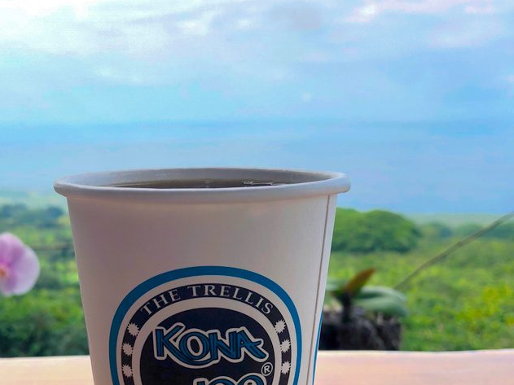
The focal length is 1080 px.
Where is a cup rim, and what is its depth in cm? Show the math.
Pixel: (201, 194)
Endpoints: (54, 185), (349, 182)
Apparent span = √((349 - 54)² + (185 - 182)²) = 295 px
Actual span ≈ 8.8 cm
Depth = focal length × actual span / apparent span = 1080 × 8.8 / 295 = 32.2 cm
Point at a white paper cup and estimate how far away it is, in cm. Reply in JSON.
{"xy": [204, 347], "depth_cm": 31.7}
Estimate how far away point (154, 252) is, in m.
0.314
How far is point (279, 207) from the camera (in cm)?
31.5
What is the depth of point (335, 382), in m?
0.473
